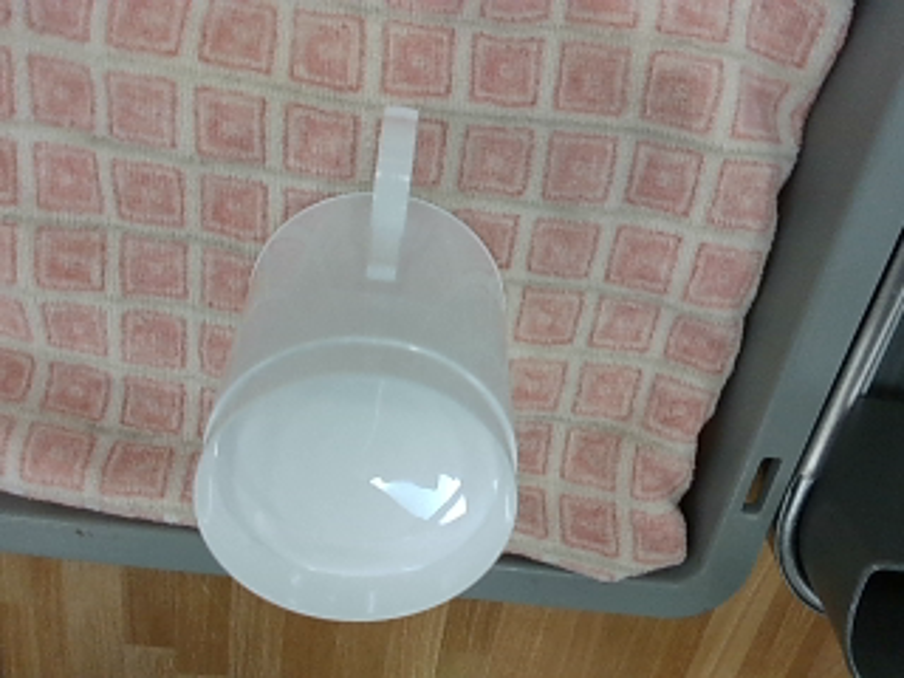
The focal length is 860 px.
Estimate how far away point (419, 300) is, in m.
0.184
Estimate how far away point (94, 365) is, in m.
0.255
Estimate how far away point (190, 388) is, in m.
0.256
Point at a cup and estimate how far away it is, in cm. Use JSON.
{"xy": [357, 490], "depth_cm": 18.2}
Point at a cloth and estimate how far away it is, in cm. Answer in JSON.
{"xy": [614, 139], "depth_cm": 22.4}
